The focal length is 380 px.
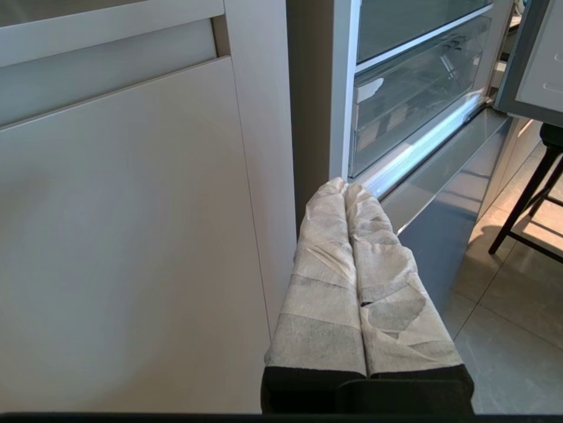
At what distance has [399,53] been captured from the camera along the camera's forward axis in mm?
516

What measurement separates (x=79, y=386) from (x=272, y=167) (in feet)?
0.88

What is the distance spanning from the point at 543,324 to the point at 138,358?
1464 millimetres

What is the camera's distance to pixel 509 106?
787 millimetres

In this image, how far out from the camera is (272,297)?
0.54m

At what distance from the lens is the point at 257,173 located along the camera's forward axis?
0.40m

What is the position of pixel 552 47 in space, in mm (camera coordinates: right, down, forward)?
(506, -305, 683)

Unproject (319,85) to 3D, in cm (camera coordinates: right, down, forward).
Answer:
(4.0, -13.3, 40.5)

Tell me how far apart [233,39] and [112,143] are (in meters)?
0.12

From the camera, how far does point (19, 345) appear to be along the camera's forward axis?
0.29m

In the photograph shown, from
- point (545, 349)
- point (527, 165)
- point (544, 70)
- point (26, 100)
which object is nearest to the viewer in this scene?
point (26, 100)

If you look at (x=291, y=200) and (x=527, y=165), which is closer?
(x=291, y=200)

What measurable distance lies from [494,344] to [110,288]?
1.35 metres

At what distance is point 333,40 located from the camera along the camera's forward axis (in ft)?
1.21

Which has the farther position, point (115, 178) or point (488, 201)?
point (488, 201)

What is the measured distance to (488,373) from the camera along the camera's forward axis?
1199 mm

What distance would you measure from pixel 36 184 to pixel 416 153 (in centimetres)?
57.1

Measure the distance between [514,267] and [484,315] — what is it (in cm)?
31.4

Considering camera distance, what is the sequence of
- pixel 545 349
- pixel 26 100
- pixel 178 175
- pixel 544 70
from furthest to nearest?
pixel 545 349 → pixel 544 70 → pixel 178 175 → pixel 26 100

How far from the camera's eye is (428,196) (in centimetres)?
62.0

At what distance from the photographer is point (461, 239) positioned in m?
0.97

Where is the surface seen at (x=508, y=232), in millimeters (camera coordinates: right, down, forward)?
(926, 83, 1504)

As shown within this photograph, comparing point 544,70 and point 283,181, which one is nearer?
point 283,181
